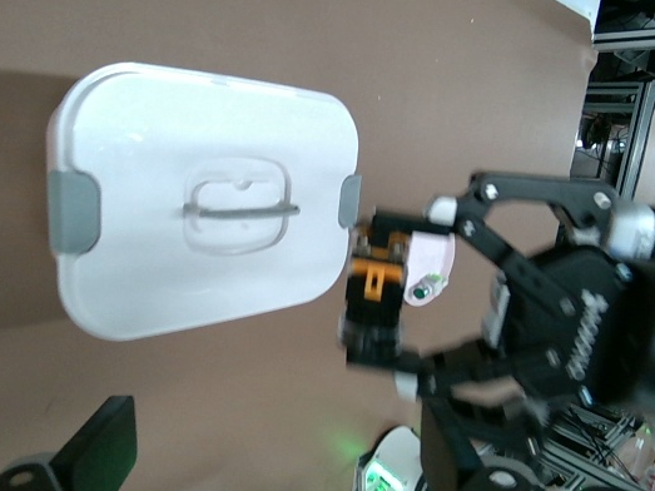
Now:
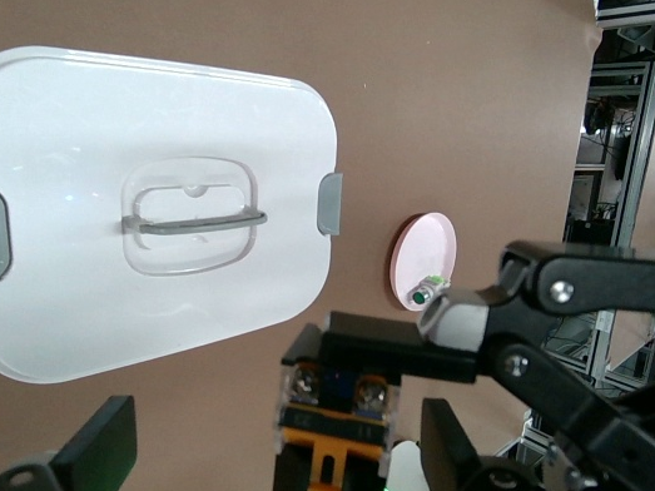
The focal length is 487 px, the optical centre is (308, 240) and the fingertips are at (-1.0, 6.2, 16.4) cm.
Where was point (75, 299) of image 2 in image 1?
[144, 270]
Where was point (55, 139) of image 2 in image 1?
[139, 138]
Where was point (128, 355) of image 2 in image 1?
[181, 320]
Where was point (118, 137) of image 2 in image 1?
[185, 138]
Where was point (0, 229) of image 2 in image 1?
[94, 209]
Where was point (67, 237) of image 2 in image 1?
[141, 218]
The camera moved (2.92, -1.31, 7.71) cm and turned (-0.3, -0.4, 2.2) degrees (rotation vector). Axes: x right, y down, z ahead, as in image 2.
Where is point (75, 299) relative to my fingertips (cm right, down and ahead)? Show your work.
In image 1: (144, 270)
Lens distortion: small
With the camera's turn undone = (144, 270) rotated by (0.3, 0.4, -2.2) degrees = (149, 274)
Shift in x = 149 − 75 = 74 px
Pixels from centre = 149 − 308 = -159 px
Depth = (focal length × move right − pixels from centre × move ahead) ÷ shift = (487 × 2.92 − (-159) × 7.71) ÷ 74 = (1422.04 − (-1225.89)) ÷ 74 = 2647.93 ÷ 74 = 35.8 cm
Right of the camera = (x − centre x) × depth ÷ focal length = (75 − 308) × 35.8 ÷ 487 = -17.1 cm
Down from the camera = (y − centre y) × depth ÷ focal length = (299 − 240) × 35.8 ÷ 487 = 4.3 cm
From the fingertips = (right, down, depth) − fingertips = (-17.1, 4.3, 35.8) − (-1.0, 6.2, 16.4) = (-16.1, -1.9, 19.4) cm
Between the fingers? no
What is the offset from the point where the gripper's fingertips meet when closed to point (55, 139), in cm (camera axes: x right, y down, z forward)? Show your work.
In image 1: (139, 138)
Lens distortion: small
With the camera's turn undone = (139, 138) rotated by (0.3, 0.4, -2.2) degrees = (139, 142)
Shift in x = 139 − 55 = 84 px
Pixels from centre = 139 − 308 = -169 px
Depth = (focal length × move right − pixels from centre × move ahead) ÷ shift = (487 × 2.92 − (-169) × 7.71) ÷ 84 = (1422.04 − (-1302.99)) ÷ 84 = 2725.03 ÷ 84 = 32.4 cm
Right of the camera ≈ -17.0 cm
Down from the camera ≈ -6.8 cm
From the fingertips = (right, down, depth) − fingertips = (-17.0, -6.8, 32.4) − (-1.0, 6.2, 16.4) = (-16.0, -13.0, 16.0) cm
Between the fingers? no
